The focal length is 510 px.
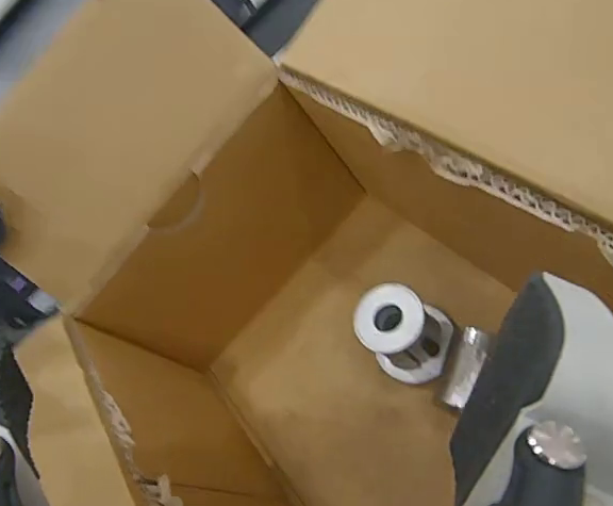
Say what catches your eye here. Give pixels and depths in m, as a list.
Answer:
- small cylinder (459, 366): 0.339 m
- flanged cylinder (399, 331): 0.319 m

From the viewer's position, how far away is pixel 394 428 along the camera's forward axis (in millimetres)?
356

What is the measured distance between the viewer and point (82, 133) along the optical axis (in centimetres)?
32.7

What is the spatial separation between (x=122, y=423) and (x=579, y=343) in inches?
10.62

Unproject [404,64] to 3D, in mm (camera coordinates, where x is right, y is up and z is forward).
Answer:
(51, 100, 285)

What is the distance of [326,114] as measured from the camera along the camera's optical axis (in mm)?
343

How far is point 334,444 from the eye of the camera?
1.217 feet

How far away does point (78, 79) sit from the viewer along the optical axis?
316mm

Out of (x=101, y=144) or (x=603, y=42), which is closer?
(x=603, y=42)

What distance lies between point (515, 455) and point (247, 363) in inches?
14.97

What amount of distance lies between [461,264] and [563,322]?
302 mm

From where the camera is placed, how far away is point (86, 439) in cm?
27.4

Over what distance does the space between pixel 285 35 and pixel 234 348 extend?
0.755 meters

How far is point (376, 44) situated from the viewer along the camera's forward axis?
0.302m

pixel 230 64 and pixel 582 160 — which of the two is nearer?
pixel 582 160

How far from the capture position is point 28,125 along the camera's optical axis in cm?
31.8

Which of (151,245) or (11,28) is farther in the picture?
(11,28)

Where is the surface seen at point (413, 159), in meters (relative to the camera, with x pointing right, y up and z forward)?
(0.057, 0.049, 0.293)
